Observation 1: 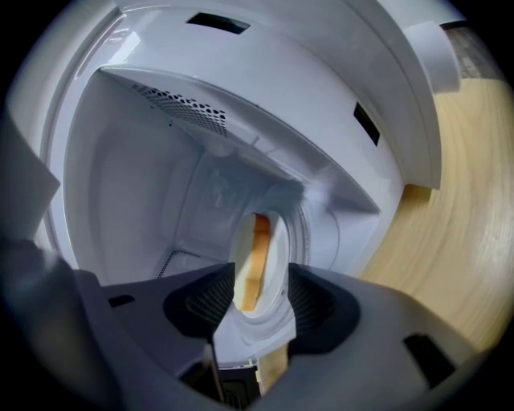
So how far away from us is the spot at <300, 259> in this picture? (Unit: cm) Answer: about 12.4 cm
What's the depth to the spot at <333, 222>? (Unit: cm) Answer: about 10.6 cm
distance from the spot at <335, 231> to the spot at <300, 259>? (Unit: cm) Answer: about 4.9 cm
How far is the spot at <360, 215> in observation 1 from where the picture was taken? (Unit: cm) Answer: about 8.1 cm
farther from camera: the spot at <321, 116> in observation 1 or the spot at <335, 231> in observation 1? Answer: the spot at <335, 231> in observation 1
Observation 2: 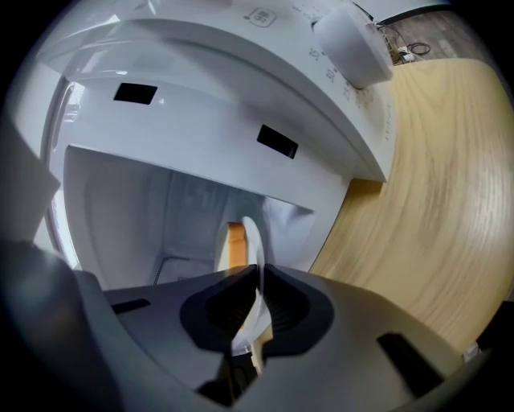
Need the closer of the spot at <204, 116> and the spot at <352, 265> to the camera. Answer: the spot at <204, 116>
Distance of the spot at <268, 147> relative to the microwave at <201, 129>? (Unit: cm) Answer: about 3.4 cm
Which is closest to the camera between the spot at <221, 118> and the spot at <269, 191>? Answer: the spot at <221, 118>
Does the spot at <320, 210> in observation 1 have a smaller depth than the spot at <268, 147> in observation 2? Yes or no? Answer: no
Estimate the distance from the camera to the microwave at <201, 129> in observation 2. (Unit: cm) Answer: about 4.8 cm
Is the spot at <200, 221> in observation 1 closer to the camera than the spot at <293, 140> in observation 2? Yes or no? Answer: no
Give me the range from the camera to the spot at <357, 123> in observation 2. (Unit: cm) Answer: about 3.9 cm
